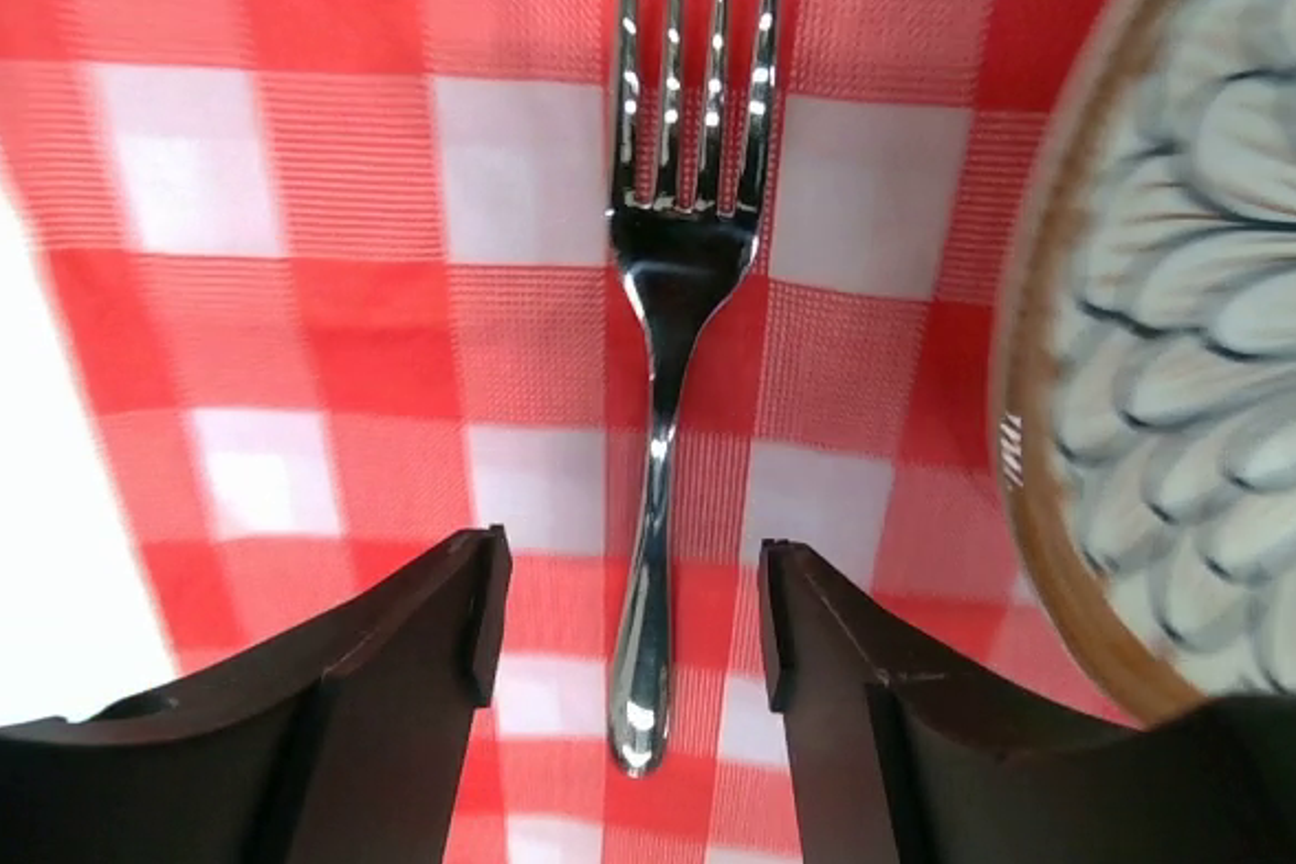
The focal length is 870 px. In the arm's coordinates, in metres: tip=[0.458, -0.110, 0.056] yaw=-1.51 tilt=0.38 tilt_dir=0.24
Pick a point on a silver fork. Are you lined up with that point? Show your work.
Silver fork: pixel (659, 475)
Spot straight below the gripper: (642, 475)
Gap right in the image ~ 0.003 m
Gap up in the image ~ 0.001 m
Image right, in the arm's axes = (cos(yaw), sin(yaw)) = (cos(-1.51), sin(-1.51)) = (0.061, -0.998)
Image up, in the arm's axes = (-sin(yaw), cos(yaw)) = (0.998, 0.061)
Move = gap right * image right + gap up * image up = 0.003 * (0.061, -0.998) + 0.001 * (0.998, 0.061) = (0.001, -0.003) m
Target = tip + move = (0.458, -0.110) + (0.001, -0.003) = (0.459, -0.113) m
Length of the move = sqrt(0.001**2 + (-0.003)**2) = 0.003 m
Lined up (within 0.02 m)? 0.003 < 0.02, so yes
